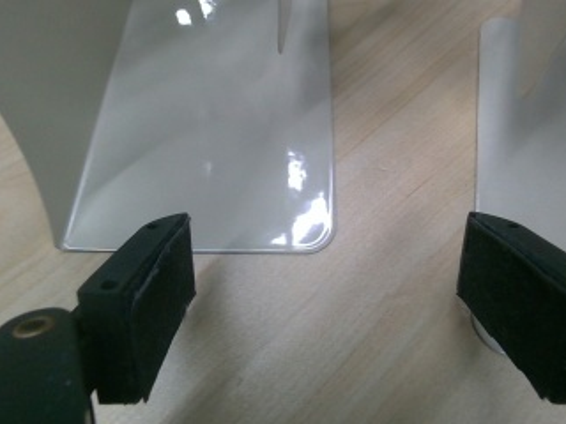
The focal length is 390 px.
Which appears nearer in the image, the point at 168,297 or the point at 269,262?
the point at 168,297

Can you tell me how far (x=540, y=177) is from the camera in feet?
0.427

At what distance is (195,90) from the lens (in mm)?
147

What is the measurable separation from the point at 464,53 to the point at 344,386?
0.135 m

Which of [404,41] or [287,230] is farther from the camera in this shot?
[404,41]

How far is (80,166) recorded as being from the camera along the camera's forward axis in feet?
0.440

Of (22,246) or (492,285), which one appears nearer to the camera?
(492,285)

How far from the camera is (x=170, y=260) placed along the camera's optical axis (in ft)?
0.258

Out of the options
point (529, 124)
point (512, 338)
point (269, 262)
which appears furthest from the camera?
point (529, 124)

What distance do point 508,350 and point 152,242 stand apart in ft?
0.240

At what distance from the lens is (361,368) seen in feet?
0.347

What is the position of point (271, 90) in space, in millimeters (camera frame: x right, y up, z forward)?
(-4, 46, 147)

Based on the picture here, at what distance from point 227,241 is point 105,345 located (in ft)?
0.204

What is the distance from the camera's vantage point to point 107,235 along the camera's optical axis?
4.85 inches

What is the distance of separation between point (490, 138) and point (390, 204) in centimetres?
4.7

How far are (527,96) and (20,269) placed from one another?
7.39 inches

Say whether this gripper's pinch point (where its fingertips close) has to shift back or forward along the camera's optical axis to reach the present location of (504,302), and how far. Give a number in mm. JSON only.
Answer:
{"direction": "back", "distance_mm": 39}

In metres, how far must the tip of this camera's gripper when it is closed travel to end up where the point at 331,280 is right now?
0.014

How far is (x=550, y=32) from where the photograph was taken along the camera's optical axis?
0.159 m

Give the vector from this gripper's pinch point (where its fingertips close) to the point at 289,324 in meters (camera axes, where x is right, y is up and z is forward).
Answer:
(-0.009, -0.025, -0.002)

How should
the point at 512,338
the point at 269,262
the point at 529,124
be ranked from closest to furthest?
1. the point at 512,338
2. the point at 269,262
3. the point at 529,124

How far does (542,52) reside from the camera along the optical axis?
0.154 m

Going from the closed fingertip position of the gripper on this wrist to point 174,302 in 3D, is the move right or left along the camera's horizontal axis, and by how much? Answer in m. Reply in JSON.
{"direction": "left", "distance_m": 0.034}

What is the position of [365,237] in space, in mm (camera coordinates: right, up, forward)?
(26, -8, 122)

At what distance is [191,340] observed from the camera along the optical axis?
10.9 centimetres

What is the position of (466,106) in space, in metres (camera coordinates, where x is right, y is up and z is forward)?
(0.069, 0.040, 0.143)

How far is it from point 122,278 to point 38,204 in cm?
8.6
